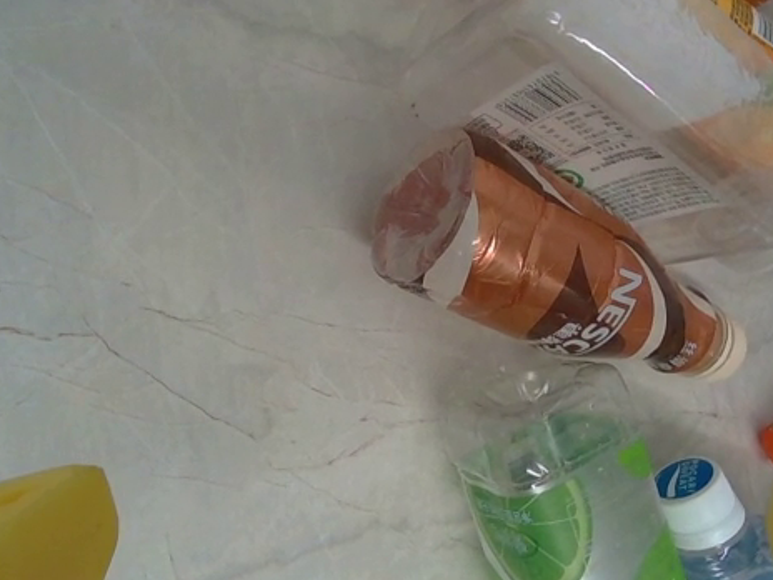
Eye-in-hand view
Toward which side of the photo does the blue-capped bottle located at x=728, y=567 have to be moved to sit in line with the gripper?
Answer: left
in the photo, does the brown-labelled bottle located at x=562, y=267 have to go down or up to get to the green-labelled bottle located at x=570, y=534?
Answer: down
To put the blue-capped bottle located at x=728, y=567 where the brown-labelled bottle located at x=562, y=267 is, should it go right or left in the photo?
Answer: left
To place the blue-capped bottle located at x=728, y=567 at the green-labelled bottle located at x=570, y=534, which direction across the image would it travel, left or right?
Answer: left
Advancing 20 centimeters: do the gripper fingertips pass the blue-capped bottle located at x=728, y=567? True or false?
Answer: true
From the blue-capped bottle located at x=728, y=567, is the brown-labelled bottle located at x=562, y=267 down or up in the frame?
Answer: up
